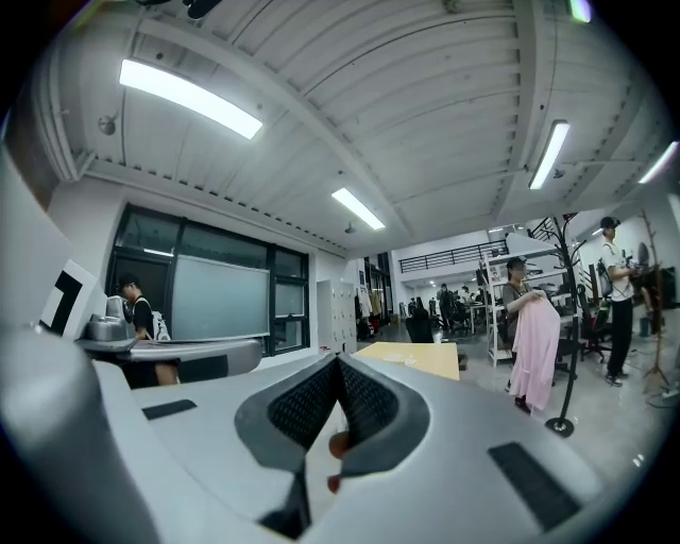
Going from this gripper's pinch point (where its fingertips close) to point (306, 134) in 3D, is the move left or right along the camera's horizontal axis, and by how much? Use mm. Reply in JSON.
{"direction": "left", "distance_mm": 312}

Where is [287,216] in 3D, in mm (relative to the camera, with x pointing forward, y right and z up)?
(2663, -917, 1011)

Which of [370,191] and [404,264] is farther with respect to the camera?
[404,264]

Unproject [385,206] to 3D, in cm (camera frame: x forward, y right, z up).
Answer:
(221.9, 66.6, 98.8)

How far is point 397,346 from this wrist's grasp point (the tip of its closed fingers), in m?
1.930

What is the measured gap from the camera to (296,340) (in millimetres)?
3347

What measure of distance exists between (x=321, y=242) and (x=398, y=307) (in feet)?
12.217

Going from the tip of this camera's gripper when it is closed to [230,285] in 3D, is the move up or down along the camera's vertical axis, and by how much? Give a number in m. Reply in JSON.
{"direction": "down", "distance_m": 0.135}

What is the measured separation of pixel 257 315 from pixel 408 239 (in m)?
3.527

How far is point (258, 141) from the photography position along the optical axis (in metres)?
1.245

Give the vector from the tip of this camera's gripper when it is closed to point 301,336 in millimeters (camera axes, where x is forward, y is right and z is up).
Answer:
(3322, -856, -1346)

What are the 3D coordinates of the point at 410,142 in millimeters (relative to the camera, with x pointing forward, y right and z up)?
(1332, 741, 1372)

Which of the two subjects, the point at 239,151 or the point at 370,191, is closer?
the point at 239,151

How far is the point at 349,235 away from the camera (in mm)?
3557

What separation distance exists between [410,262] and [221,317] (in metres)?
5.624

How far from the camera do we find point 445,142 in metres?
1.256

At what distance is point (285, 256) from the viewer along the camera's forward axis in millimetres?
3410

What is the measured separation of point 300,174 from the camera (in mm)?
1779

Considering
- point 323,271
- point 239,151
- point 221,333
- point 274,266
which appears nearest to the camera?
point 239,151

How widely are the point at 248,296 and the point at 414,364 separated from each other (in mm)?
2661

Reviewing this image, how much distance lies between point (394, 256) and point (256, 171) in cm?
522.3

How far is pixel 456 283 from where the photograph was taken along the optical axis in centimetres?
504.7

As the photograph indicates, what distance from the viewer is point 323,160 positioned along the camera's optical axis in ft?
5.238

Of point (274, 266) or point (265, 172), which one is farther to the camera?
point (274, 266)

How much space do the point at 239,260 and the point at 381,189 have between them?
8.459ft

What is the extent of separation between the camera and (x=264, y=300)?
2.810 metres

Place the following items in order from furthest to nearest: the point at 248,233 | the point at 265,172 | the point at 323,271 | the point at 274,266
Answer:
the point at 323,271
the point at 274,266
the point at 248,233
the point at 265,172
